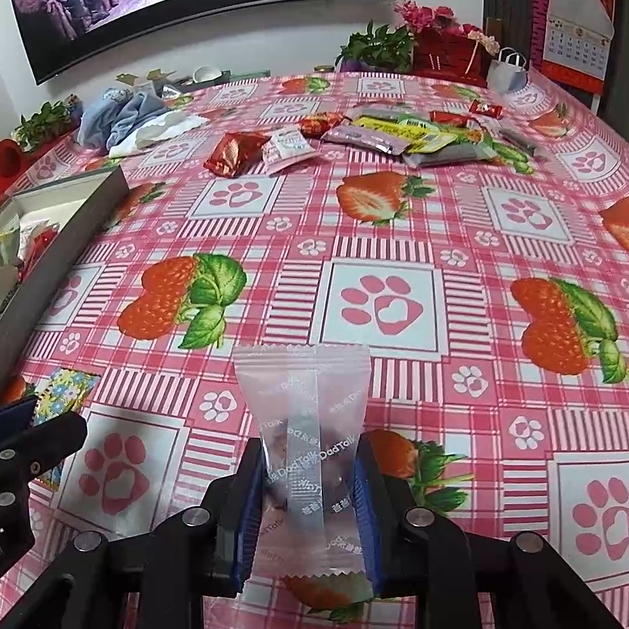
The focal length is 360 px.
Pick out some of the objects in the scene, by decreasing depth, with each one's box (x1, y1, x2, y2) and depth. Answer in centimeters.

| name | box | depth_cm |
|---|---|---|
| green potted plant | [13, 102, 74, 152] | 139.4 |
| blue cloth | [106, 91, 168, 149] | 42.1 |
| red snack packet | [470, 101, 502, 118] | 38.6 |
| blue cloth | [77, 88, 133, 149] | 38.3 |
| red snack packet | [430, 111, 472, 128] | 35.4 |
| red snack packet | [299, 112, 345, 138] | 32.9 |
| yellow snack packet | [354, 117, 457, 154] | 31.4 |
| red snack packet | [204, 132, 269, 177] | 30.3 |
| red snack packet | [21, 226, 59, 281] | 26.2 |

